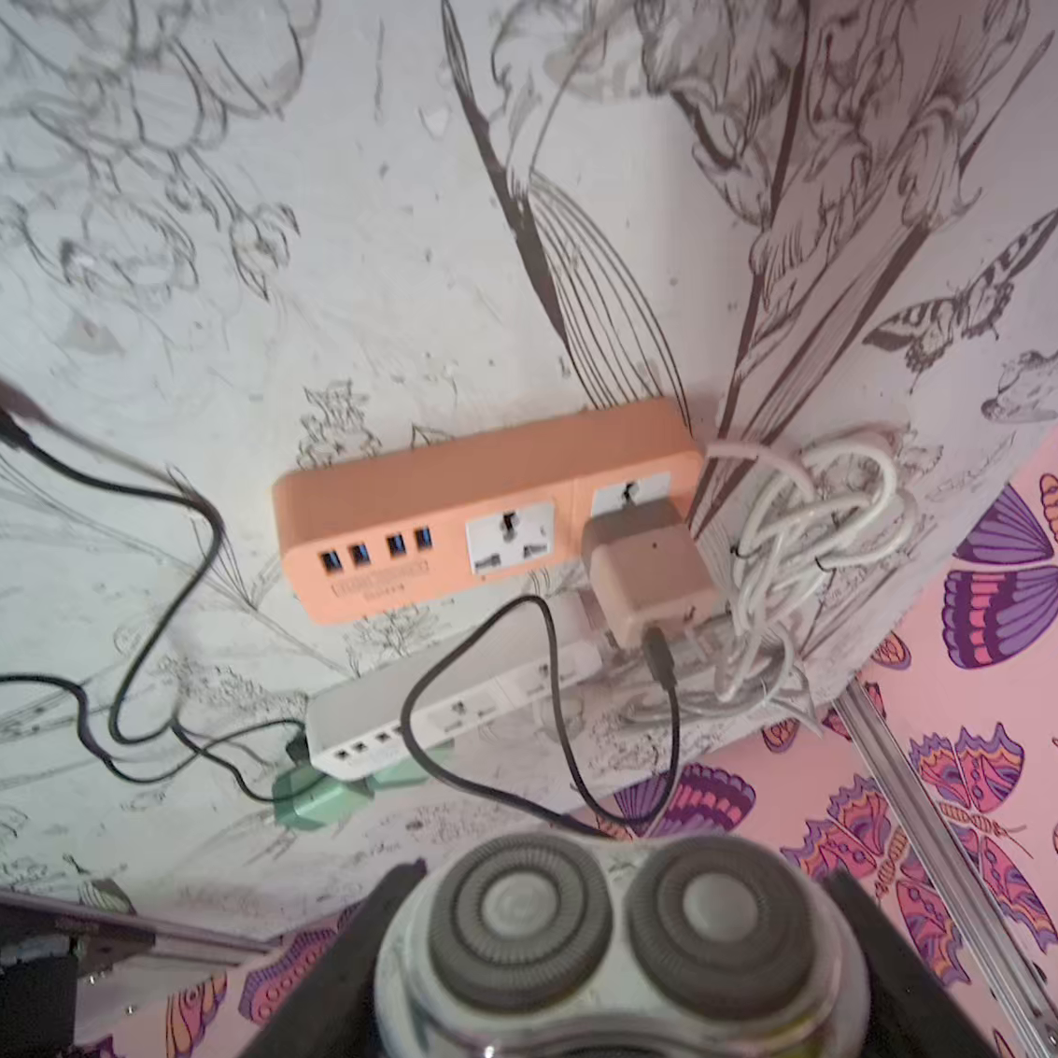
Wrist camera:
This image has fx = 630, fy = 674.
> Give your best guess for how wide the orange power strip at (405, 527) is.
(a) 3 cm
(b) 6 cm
(b) 6 cm
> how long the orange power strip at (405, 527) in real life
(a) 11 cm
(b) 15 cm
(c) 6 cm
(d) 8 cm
(b) 15 cm
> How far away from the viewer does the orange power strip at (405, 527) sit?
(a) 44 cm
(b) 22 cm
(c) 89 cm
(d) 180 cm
(b) 22 cm
